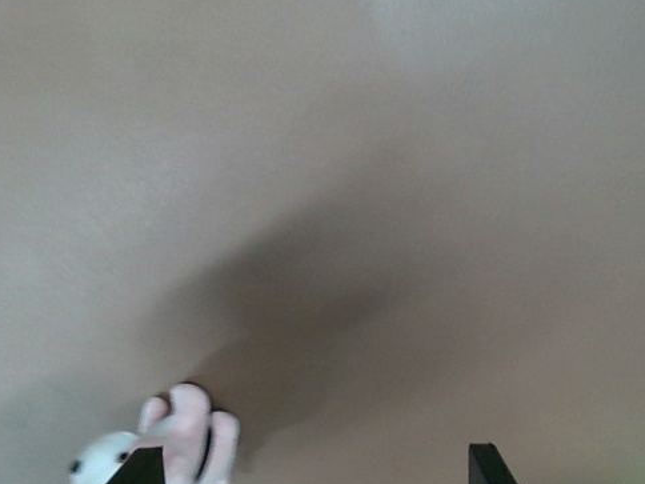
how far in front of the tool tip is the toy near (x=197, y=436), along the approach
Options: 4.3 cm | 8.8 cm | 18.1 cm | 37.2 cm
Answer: 37.2 cm
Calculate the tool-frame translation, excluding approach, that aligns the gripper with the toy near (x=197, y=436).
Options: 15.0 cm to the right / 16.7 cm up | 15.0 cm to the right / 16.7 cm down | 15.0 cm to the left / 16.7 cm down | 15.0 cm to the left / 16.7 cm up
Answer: 15.0 cm to the left / 16.7 cm down
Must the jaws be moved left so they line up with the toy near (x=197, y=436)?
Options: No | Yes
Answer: Yes
